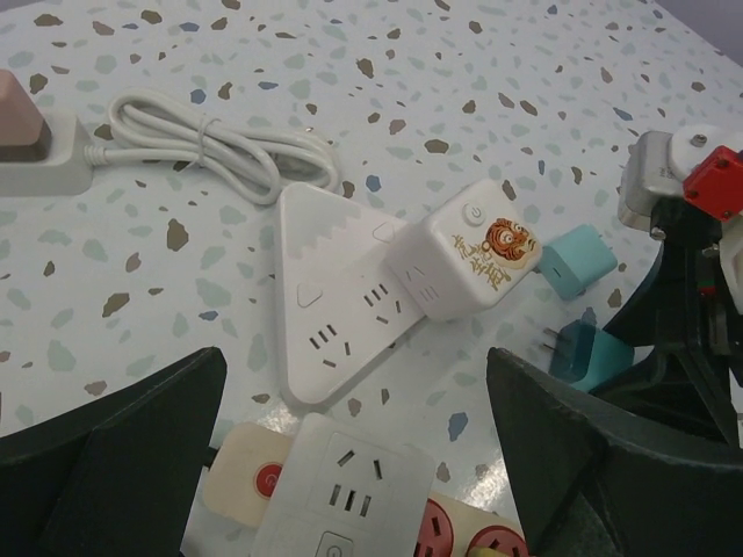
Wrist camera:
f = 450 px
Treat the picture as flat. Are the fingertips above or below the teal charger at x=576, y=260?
Below.
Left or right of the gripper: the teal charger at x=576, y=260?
Right.
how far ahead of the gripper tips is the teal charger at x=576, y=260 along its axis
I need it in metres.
Roughly 0.146 m.
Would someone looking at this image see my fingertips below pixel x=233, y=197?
Yes.
